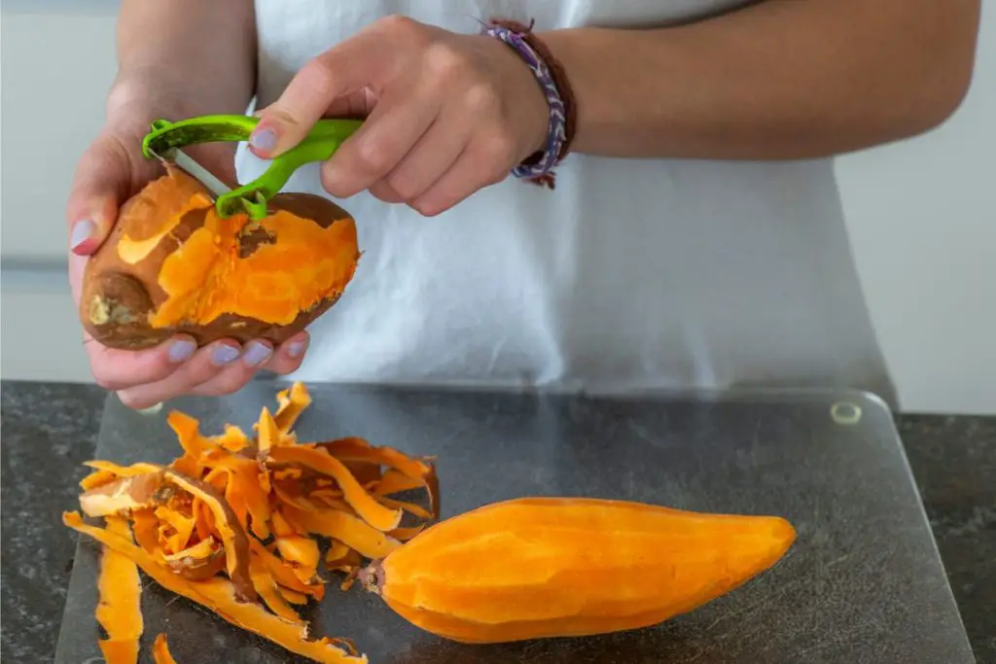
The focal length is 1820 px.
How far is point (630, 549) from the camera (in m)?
0.792
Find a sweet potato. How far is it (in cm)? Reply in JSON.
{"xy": [215, 267], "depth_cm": 74.0}
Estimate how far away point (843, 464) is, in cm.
92.6
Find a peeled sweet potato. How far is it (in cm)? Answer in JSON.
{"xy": [569, 567], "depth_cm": 78.1}
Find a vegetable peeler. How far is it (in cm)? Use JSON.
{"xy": [239, 131], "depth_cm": 69.9}
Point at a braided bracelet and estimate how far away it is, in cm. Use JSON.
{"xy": [551, 94], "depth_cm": 80.1}
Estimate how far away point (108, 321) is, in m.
0.726
